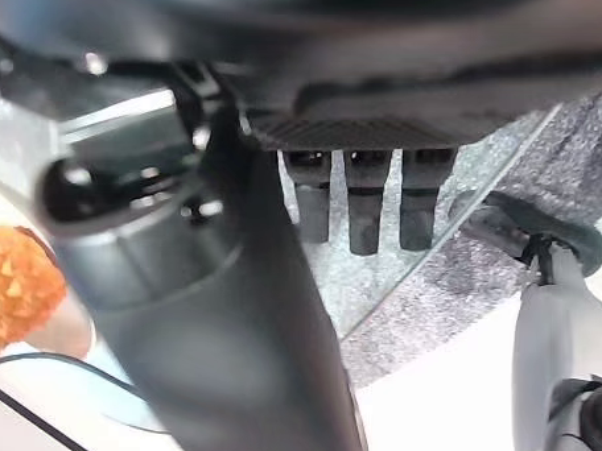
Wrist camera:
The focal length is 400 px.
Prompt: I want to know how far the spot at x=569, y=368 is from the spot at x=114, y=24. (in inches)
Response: 11.9 in

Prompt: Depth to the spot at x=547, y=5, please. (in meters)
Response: 0.041 m

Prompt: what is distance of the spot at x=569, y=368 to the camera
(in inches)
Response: 9.7 in

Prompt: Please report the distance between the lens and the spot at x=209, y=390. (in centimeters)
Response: 6.3 cm

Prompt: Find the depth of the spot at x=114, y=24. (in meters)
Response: 0.046 m

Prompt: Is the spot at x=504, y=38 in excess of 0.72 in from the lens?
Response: yes

